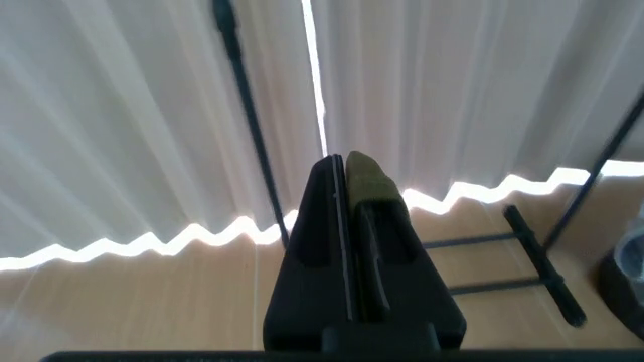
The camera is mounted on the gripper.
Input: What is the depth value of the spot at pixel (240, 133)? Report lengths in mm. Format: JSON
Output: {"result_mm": 881}
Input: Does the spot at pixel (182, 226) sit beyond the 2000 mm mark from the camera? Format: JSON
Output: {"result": false}
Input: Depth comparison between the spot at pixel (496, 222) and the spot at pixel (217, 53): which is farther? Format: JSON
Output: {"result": "spot at pixel (496, 222)"}
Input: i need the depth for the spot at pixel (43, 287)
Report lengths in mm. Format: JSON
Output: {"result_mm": 1093}
